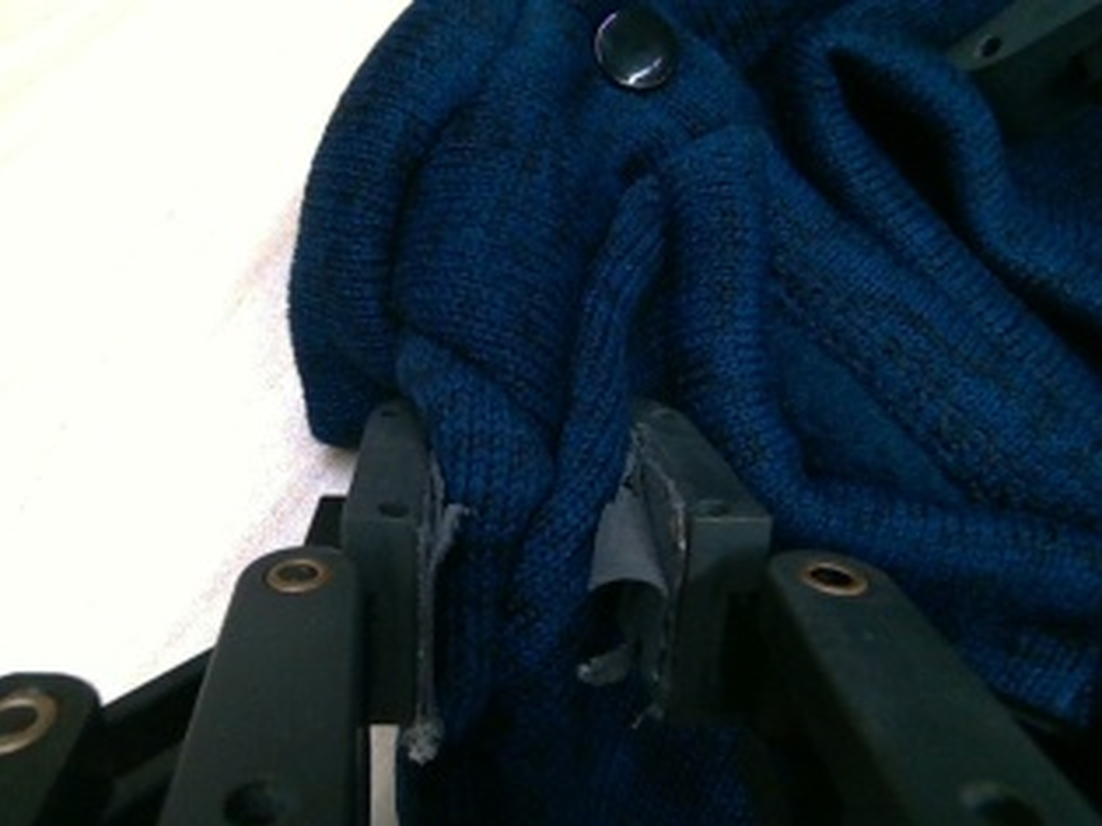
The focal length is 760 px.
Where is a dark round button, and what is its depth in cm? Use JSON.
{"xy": [631, 47], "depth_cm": 11.1}
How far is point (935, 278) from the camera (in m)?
0.09
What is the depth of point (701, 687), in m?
0.08
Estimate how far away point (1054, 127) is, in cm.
9.9
